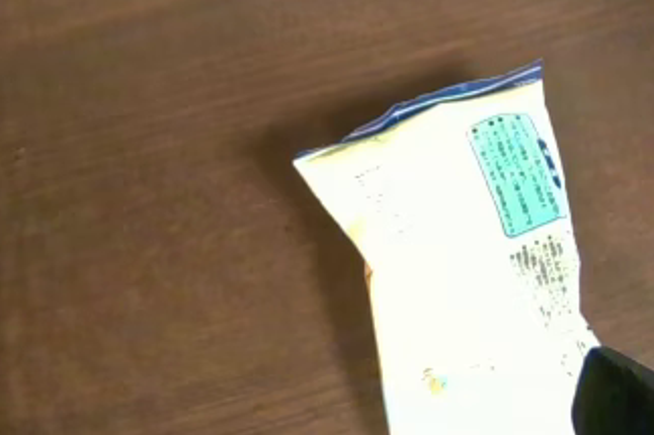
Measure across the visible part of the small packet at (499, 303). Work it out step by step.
True span ≈ 9.5 cm
Edge pixels: (376, 330), (578, 287)
Span in the image = √((578 - 376)² + (330 - 287)²) = 207 px
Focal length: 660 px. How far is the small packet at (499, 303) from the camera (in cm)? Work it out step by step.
Distance from the camera = focal length · true span / span in the image = 660 · 9.5 / 207 = 30.3 cm
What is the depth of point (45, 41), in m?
0.43
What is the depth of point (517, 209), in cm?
31.3
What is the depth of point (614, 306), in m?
0.33
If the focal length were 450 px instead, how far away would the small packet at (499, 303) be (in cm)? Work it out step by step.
Distance from the camera = focal length · true span / span in the image = 450 · 9.5 / 207 = 20.7 cm
